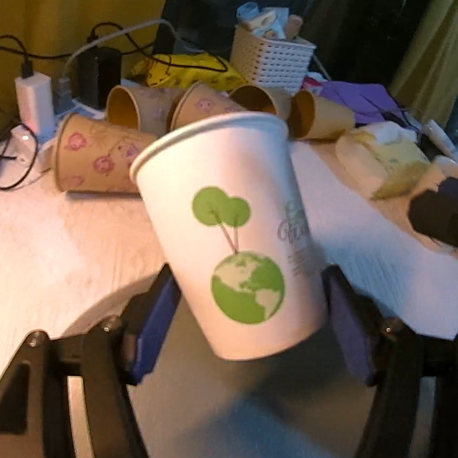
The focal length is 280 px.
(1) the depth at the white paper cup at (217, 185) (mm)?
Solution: The depth is 90 mm.
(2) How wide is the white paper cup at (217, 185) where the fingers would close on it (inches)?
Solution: 2.2 in wide.
